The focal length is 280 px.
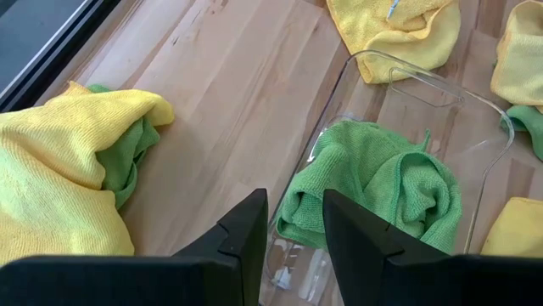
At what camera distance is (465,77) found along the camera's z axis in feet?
1.300

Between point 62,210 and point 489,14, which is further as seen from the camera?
point 489,14

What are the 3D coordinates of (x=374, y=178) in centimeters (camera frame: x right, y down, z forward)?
(9.8, 2.3, 26.6)

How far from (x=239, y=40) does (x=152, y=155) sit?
20.0cm

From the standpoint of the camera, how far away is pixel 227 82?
370 millimetres

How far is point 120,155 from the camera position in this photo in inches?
10.70

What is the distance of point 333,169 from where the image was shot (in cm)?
23.7

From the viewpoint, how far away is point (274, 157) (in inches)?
13.48

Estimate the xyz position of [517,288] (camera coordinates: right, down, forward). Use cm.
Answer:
(3.3, 1.8, 3.6)

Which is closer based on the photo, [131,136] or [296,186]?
[296,186]

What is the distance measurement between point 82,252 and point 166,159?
127mm

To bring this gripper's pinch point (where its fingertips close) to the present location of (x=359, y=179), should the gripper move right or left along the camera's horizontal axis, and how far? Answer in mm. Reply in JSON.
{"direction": "right", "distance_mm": 70}

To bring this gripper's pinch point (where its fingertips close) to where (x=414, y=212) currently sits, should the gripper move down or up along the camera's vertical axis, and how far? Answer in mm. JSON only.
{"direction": "down", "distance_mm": 31}

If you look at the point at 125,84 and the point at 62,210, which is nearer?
the point at 62,210

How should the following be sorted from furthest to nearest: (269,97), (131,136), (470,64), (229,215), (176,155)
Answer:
(470,64), (269,97), (176,155), (131,136), (229,215)

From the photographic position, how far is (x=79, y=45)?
1.213 feet

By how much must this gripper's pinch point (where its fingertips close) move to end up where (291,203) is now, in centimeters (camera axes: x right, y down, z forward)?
(0.6, 2.4, 13.4)

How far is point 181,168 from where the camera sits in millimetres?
331

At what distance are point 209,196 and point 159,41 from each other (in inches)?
9.18

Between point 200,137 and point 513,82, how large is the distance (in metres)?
0.413

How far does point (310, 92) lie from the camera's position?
37.4 centimetres

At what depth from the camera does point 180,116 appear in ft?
1.151

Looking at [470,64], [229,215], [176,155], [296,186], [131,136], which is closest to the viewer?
[229,215]

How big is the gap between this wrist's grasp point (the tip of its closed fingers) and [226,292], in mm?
68

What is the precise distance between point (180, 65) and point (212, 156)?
0.140 m

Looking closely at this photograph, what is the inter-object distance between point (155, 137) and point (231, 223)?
0.878 feet

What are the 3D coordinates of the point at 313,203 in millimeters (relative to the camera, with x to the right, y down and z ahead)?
(35, 42, 238)
